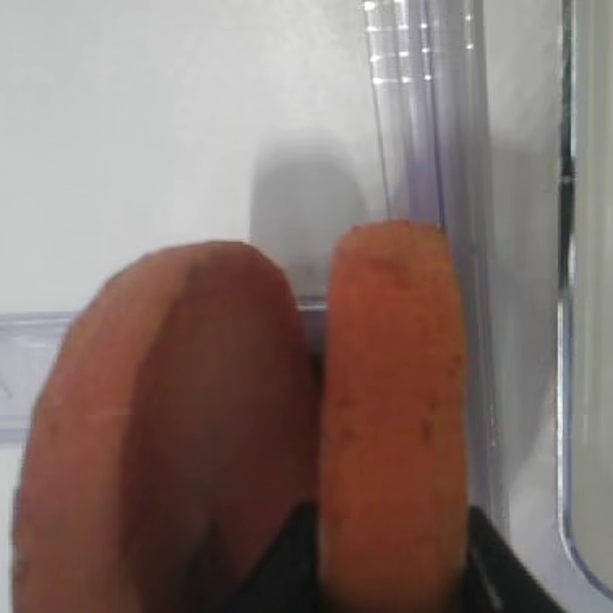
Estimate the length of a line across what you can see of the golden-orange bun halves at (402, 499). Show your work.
True span ≈ 1.7 cm
Endpoints: (317, 499), (466, 499)
Span in the image = 466 − 317 = 149 px
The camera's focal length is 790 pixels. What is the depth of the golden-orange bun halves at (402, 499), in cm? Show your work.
Distance = focal length × true span / span in the image = 790 × 1.7 / 149 = 9.0 cm
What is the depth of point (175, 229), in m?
0.176
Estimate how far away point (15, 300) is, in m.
0.189
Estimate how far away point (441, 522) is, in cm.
9.0
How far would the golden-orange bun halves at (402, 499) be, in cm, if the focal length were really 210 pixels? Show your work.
Distance = focal length × true span / span in the image = 210 × 1.7 / 149 = 2.4 cm
